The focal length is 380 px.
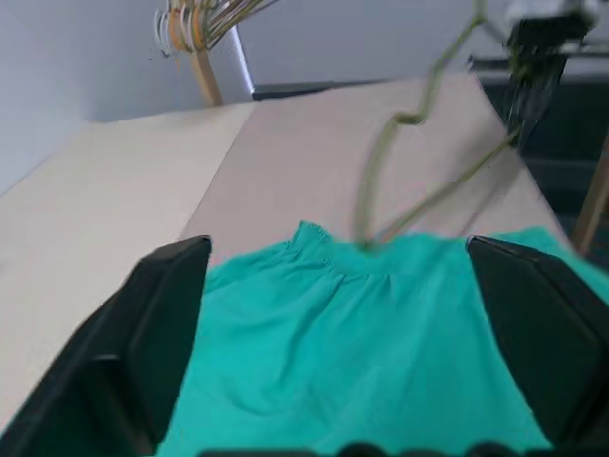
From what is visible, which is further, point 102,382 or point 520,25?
point 520,25

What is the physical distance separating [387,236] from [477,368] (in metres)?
0.155

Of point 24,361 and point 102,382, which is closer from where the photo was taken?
point 102,382

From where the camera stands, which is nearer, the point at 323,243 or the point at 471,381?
the point at 471,381

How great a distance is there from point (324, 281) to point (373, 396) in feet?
0.343

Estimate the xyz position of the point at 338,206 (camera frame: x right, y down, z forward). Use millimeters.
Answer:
(36, -25, 417)

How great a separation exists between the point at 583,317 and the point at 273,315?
244 millimetres

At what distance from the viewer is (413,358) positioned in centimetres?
25.0

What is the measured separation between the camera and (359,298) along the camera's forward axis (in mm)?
301

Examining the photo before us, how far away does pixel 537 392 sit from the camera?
75 mm

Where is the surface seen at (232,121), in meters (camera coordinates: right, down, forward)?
(-0.128, -0.189, 0.665)

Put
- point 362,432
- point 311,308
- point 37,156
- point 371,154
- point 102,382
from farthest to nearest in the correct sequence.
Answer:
point 37,156 > point 371,154 > point 311,308 > point 362,432 > point 102,382

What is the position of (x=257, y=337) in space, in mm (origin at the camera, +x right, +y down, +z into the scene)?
(-36, 82, 286)

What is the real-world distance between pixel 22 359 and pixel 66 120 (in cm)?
56.2

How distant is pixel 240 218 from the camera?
433 millimetres

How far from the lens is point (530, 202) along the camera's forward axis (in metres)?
0.366

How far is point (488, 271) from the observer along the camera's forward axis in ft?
0.305

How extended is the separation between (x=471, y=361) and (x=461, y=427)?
4.4 centimetres

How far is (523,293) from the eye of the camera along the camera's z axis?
79 millimetres

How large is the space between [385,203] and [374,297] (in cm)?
13.7

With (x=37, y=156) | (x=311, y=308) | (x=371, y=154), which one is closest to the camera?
(x=311, y=308)

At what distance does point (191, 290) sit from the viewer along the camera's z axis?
8.6cm

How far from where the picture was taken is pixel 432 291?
0.934ft
